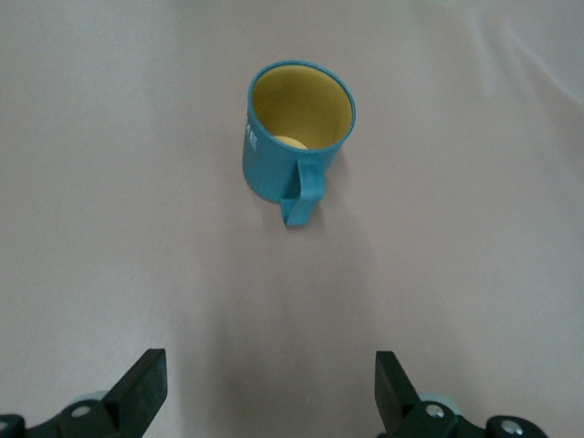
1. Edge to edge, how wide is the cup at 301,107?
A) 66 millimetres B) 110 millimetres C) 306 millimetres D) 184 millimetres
A
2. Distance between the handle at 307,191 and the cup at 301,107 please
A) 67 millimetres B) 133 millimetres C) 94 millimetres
C
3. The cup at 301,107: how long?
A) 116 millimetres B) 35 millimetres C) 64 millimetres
A
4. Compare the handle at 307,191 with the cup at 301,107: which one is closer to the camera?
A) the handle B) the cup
A
